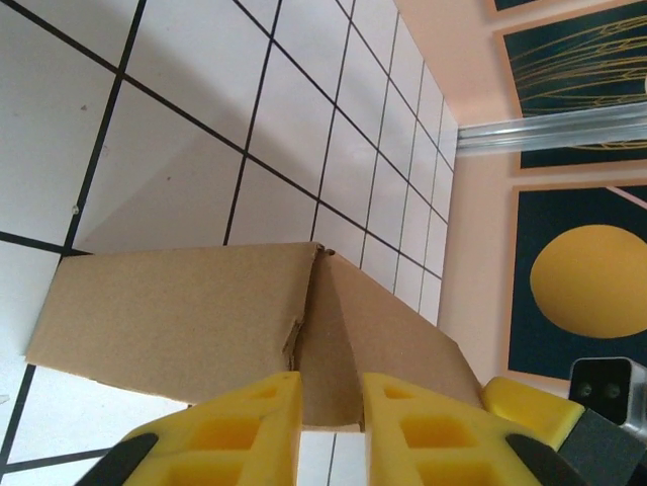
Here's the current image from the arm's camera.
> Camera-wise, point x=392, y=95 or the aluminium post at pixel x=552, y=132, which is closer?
Checking point x=392, y=95 against the aluminium post at pixel x=552, y=132, the one with less depth is point x=392, y=95.
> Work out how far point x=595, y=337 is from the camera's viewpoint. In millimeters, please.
The camera is separated from point x=595, y=337 by 596 millimeters.
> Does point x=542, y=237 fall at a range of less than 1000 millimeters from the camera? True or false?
True
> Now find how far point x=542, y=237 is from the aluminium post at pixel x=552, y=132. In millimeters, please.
A string stretched from the aluminium post at pixel x=552, y=132 to point x=542, y=237 would measure 184 millimeters.
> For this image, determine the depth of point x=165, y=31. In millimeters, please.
Measured from the camera, point x=165, y=31 is 239 millimeters away.
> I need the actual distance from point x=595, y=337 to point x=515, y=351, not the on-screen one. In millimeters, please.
From point x=595, y=337 to point x=515, y=351 it is 115 millimeters.
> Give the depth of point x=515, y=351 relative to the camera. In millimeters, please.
The depth of point x=515, y=351 is 641 millimeters.
